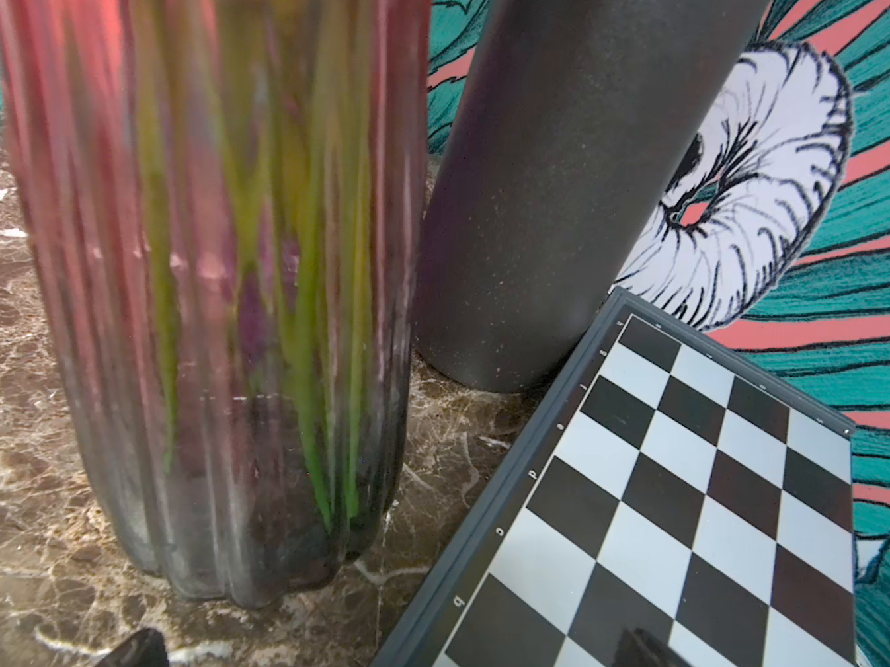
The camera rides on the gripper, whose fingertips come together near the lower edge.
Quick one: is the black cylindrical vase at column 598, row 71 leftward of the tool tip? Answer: no
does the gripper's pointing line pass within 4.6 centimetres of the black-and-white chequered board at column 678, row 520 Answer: no
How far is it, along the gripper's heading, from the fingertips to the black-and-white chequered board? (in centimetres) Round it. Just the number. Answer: 7
